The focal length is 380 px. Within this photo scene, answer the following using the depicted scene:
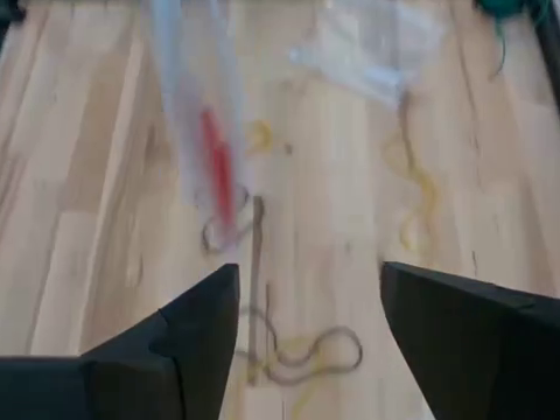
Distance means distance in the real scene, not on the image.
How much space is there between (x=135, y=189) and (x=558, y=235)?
18.33 inches

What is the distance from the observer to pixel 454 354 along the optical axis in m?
0.07

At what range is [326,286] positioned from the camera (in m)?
0.39

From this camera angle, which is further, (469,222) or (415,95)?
(415,95)

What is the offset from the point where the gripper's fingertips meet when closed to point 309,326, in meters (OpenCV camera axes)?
(0.021, 0.096, 0.265)

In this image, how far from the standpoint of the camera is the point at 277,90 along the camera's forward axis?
47.7cm

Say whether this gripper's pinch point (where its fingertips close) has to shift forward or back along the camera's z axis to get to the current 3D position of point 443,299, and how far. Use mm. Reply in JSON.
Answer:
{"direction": "back", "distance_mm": 29}

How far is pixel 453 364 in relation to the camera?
67mm

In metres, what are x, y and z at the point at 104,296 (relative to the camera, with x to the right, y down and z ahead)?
(-0.184, 0.091, 0.390)

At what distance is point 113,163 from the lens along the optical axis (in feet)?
1.47

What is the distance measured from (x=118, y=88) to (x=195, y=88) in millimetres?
102

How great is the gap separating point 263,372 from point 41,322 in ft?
0.77

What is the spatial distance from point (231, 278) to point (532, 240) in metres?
0.41

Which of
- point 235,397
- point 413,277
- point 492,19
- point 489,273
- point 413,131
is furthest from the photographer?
point 492,19

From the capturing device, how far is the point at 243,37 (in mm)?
510

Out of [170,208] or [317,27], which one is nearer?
[170,208]

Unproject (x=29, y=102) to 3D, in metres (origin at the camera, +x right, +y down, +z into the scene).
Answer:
(-0.326, -0.141, 0.483)

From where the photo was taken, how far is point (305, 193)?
0.43 m

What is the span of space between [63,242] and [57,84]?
223 mm

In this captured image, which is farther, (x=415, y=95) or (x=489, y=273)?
(x=415, y=95)

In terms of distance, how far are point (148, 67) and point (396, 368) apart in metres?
0.47

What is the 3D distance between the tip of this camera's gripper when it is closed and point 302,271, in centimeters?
28.9

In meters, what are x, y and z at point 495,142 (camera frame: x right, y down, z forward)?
(0.251, -0.078, 0.442)

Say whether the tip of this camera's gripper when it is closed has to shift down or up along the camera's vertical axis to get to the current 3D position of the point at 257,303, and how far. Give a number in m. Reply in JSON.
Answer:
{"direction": "down", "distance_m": 0.077}

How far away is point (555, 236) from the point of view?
40.0 cm

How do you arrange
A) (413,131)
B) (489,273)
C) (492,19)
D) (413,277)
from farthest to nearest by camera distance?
1. (492,19)
2. (413,131)
3. (489,273)
4. (413,277)

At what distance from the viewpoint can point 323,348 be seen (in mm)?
367
